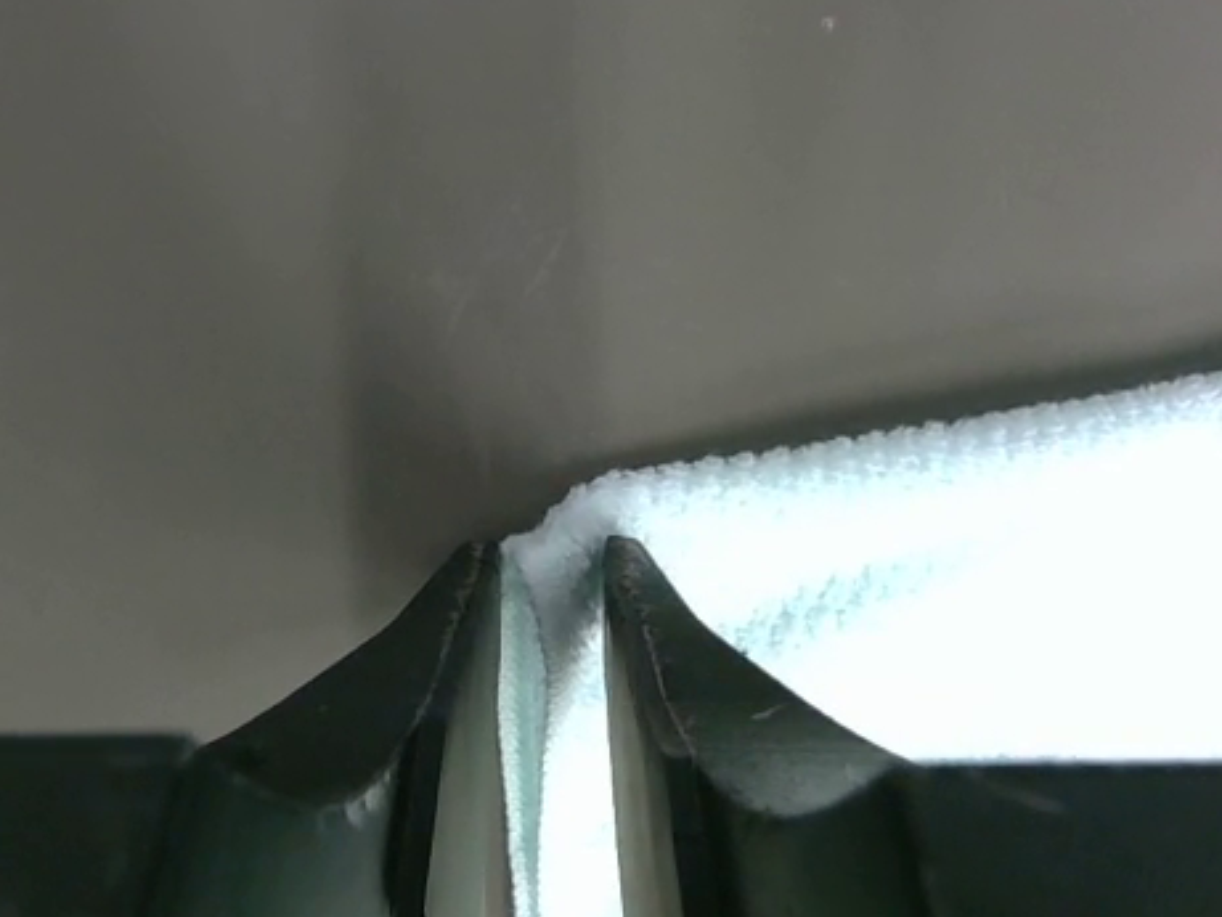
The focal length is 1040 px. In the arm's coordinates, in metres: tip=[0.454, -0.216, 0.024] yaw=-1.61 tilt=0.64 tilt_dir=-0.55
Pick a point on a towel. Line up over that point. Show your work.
Towel: pixel (1119, 576)
Spot straight below the gripper: (545, 561)
Gap right in the picture: about 0.110 m
Gap up in the picture: about -0.021 m
Picture right, in the arm's axes = (cos(yaw), sin(yaw)) = (cos(-1.61), sin(-1.61)) = (-0.039, -0.999)
Picture up, in the arm's axes = (-sin(yaw), cos(yaw)) = (0.999, -0.039)
Move = gap right * picture right + gap up * picture up = 0.110 * (-0.039, -0.999) + (-0.021) * (0.999, -0.039) = (-0.025, -0.109) m
Target = tip + move = (0.454, -0.216) + (-0.025, -0.109) = (0.429, -0.325) m
Distance to move = sqrt((-0.025)^2 + (-0.109)^2) = 0.112 m
Already lined up (within 0.02 m)? 0.112 >= 0.02, so no
